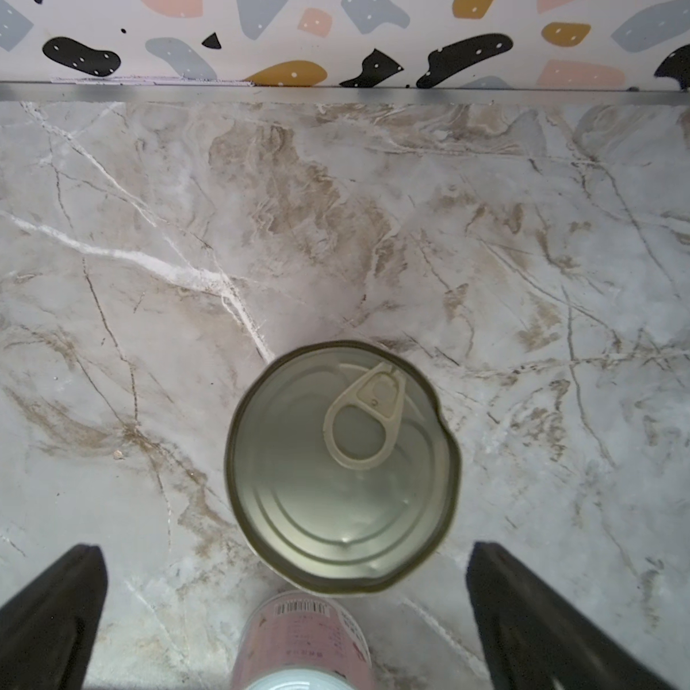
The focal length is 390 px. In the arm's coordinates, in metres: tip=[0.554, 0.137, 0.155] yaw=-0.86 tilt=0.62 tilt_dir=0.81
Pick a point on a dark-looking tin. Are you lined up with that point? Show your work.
Dark-looking tin: at (340, 458)
Where the gripper would land if lowered straight down: (296, 530)
Error right in the image: about 0.014 m
Error up in the image: about 0.021 m
Image right, in the arm's axes = (cos(yaw), sin(yaw)) = (cos(-0.86), sin(-0.86)) = (0.652, -0.758)
Image up, in the arm's axes = (-sin(yaw), cos(yaw)) = (0.758, 0.652)
Move = error right * image right + error up * image up = 0.014 * (0.652, -0.758) + 0.021 * (0.758, 0.652) = (0.025, 0.003) m
Goal = tip + move = (0.554, 0.137) + (0.025, 0.003) = (0.579, 0.140) m
Distance to move = sqrt(0.025^2 + 0.003^2) = 0.025 m
Lined up (within 0.02 m)? 0.025 >= 0.02, so no
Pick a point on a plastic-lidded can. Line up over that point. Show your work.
Plastic-lidded can: at (302, 648)
Where the gripper would land if lowered straight down: (296, 530)
Error right in the image: about 0.001 m
Error up in the image: about -0.060 m
Image right, in the arm's axes = (cos(yaw), sin(yaw)) = (cos(-0.86), sin(-0.86)) = (0.652, -0.758)
Image up, in the arm's axes = (-sin(yaw), cos(yaw)) = (0.758, 0.652)
Move = error right * image right + error up * image up = 0.001 * (0.652, -0.758) + (-0.060) * (0.758, 0.652) = (-0.045, -0.040) m
Goal = tip + move = (0.554, 0.137) + (-0.045, -0.040) = (0.509, 0.097) m
Distance to move = sqrt((-0.045)^2 + (-0.040)^2) = 0.060 m
Lined up before the move (within 0.02 m)? 0.060 >= 0.02, so no
